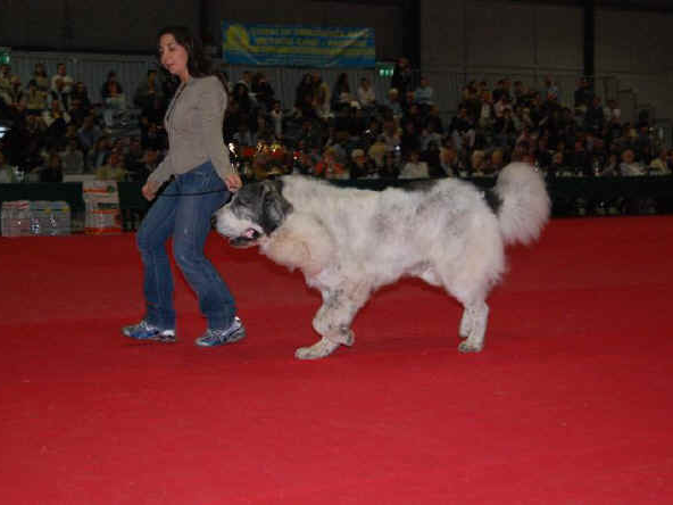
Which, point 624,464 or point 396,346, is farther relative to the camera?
point 396,346

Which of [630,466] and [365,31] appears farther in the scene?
[365,31]

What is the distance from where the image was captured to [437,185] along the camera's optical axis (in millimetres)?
6109

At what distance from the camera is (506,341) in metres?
6.17

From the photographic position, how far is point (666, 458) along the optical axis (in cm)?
347

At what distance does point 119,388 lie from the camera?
4804 mm

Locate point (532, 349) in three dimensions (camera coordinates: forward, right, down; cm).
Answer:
(582, 139, 69)

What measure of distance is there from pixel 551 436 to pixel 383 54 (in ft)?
83.7

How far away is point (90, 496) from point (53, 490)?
17 cm

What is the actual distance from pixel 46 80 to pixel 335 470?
733 inches

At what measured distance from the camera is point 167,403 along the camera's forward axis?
14.6 ft

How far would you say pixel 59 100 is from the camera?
64.3 feet

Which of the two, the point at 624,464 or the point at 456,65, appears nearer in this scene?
the point at 624,464

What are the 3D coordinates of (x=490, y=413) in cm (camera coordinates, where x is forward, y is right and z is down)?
(418, 79, 82)

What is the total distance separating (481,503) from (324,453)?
0.81 metres

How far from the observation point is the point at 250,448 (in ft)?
12.0

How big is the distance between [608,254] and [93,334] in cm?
840

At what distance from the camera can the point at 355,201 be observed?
590 centimetres

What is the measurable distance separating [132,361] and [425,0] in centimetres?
2522

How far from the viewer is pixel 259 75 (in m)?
21.4

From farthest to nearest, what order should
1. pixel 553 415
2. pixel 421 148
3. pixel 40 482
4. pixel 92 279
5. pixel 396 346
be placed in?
pixel 421 148
pixel 92 279
pixel 396 346
pixel 553 415
pixel 40 482

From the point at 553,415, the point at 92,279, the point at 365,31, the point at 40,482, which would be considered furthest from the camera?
the point at 365,31

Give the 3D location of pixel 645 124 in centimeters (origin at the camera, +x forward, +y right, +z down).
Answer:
(2574, 967, -401)
